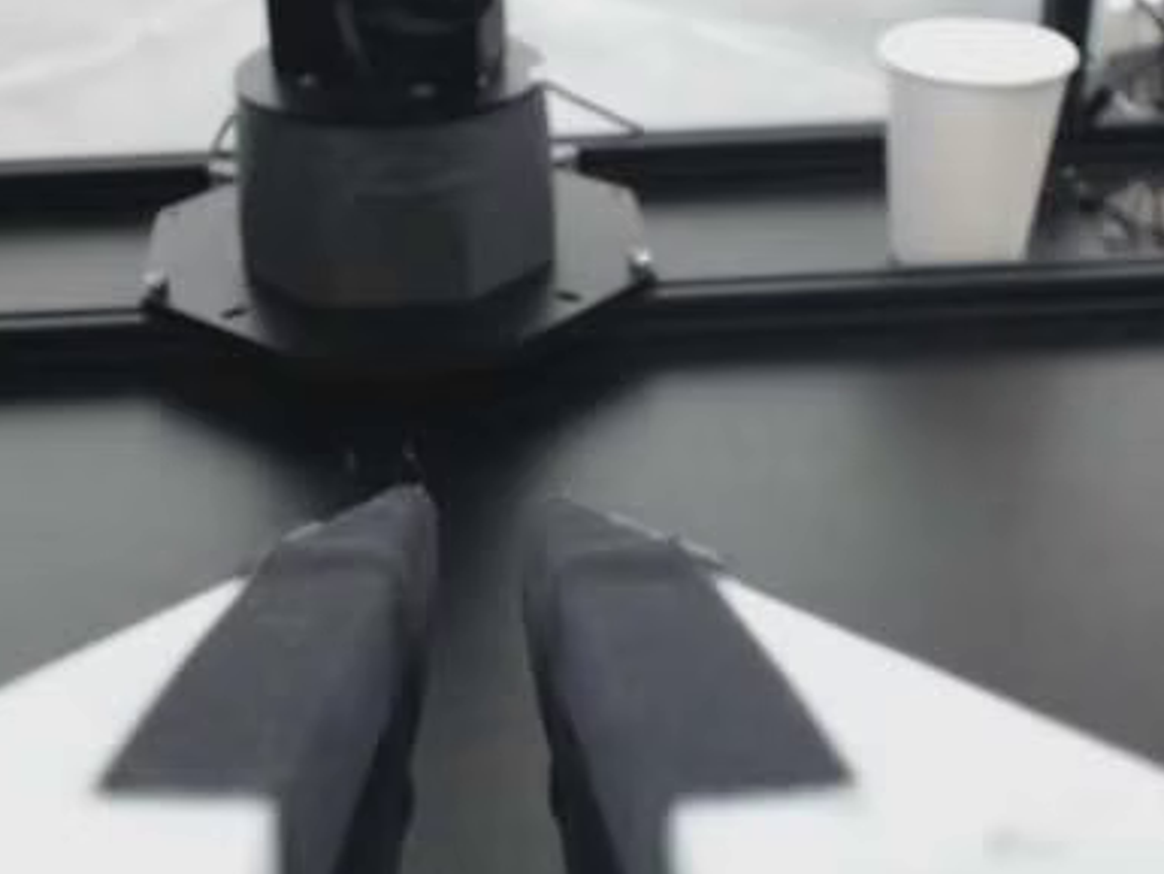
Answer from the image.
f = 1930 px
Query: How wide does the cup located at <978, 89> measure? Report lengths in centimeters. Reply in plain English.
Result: Side to side, the width of the cup located at <978, 89> is about 6.1 centimeters.
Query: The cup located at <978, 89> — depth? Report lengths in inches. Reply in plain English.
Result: The cup located at <978, 89> sits 28.3 inches from the camera.
